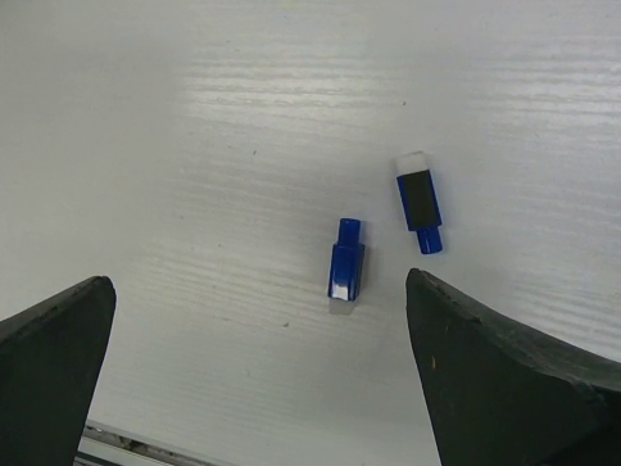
Need to know the nearer one: the surface at <153, 25> or the surface at <488, 321>.
Answer:
surface at <488, 321>
Which sits in front relative to the camera, the surface at <548, 30> or the surface at <191, 293>?
Answer:
surface at <548, 30>
Taking depth into account, what's the distance between the surface at <110, 49> and the surface at <191, 293>, in centimeters? Digits only.
Answer:
12.6
Which object, the surface at <75, 217> or the surface at <381, 271>, has more distance to the camera?
Answer:
surface at <75, 217>
So is the surface at <110, 49> further from the camera than 10 cm, would you say?
Answer:
yes
Any idea how far the surface at <381, 271> is from the surface at <548, 30>, in centimeters? Digits only.
Answer:
11.2
